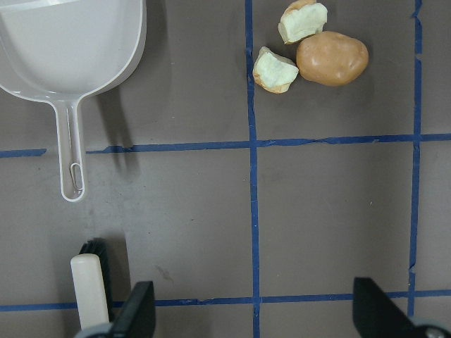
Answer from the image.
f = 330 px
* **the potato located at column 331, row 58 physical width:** 3.6 in
